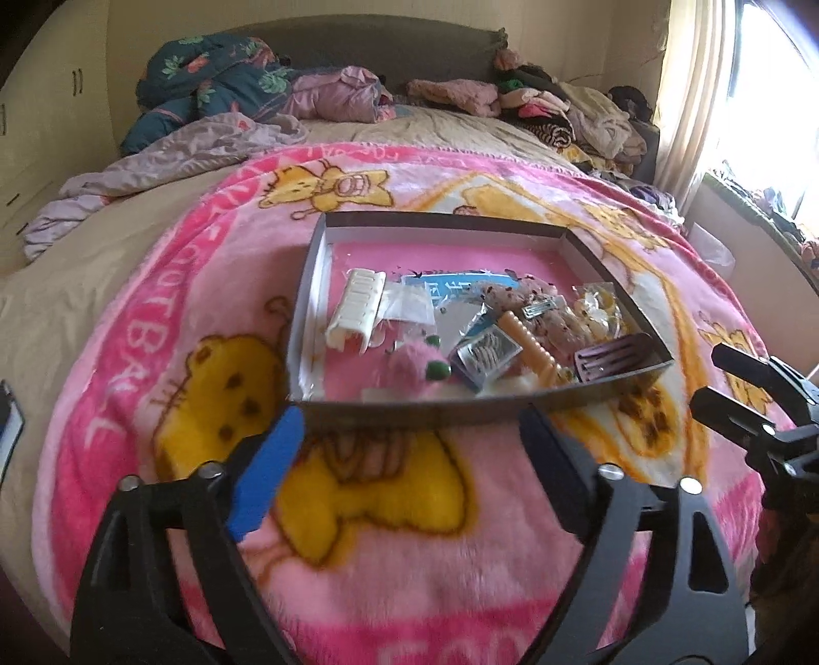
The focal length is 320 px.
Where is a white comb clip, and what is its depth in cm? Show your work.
Location: (353, 317)
Opposite edges: (338, 304), (376, 316)
Apparent span = √((376 − 338)² + (316 − 304)²) = 40 px
Physical span ≈ 2.7 cm
Distance from the camera = focal length × physical span ÷ apparent span = 320 × 2.7 ÷ 40 = 21.6 cm
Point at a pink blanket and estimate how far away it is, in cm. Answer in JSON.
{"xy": [422, 546], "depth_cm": 14.6}
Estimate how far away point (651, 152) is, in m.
1.233
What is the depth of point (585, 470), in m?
0.070
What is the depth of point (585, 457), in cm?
7.5
